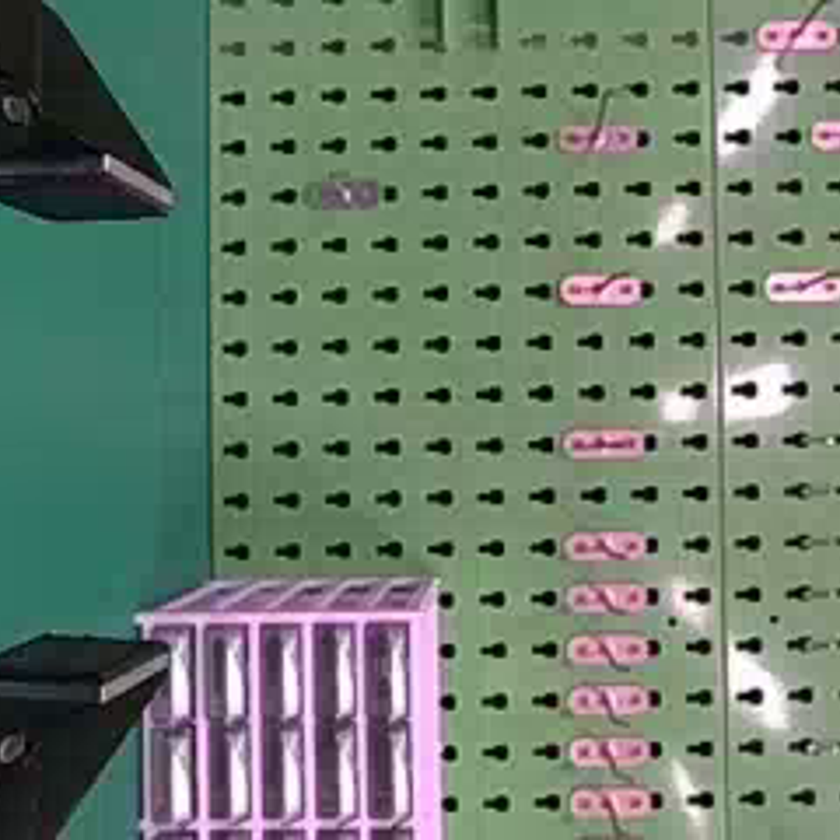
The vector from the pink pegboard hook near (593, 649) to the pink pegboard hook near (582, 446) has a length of 197 mm.
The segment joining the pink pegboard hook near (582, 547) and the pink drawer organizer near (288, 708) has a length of 307 mm.
